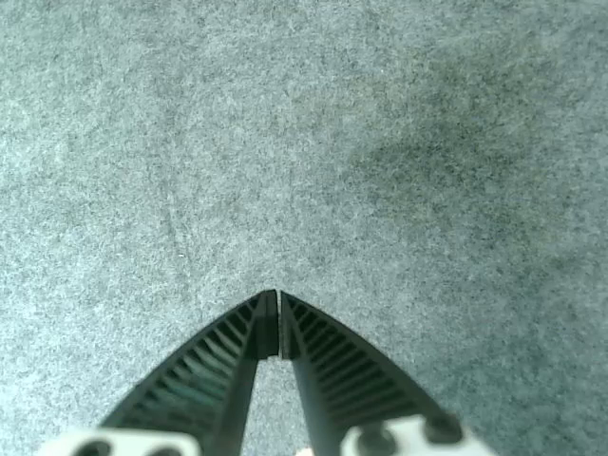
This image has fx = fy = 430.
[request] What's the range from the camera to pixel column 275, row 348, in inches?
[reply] 4.9
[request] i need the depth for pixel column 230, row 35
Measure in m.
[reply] 0.264
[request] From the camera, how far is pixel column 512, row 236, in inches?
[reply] 9.1
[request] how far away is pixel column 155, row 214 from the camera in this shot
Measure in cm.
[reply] 26.8
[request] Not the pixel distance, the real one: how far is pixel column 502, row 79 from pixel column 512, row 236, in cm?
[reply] 8.5
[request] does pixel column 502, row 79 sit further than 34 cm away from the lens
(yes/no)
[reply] no
